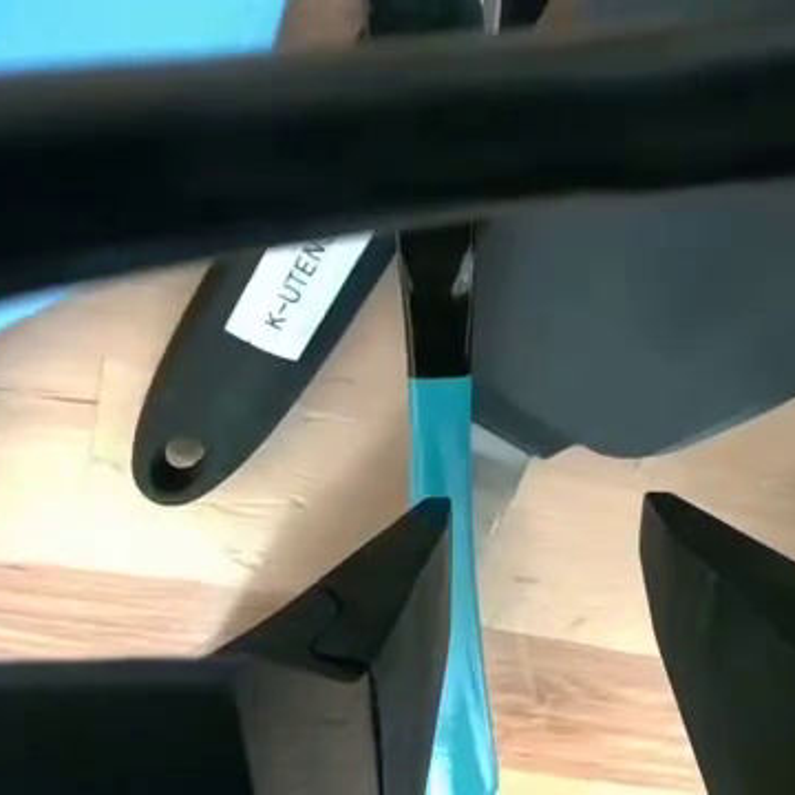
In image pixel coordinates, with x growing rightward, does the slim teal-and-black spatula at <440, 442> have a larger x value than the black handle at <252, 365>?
yes
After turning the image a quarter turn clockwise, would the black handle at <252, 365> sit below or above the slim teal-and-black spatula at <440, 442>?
above
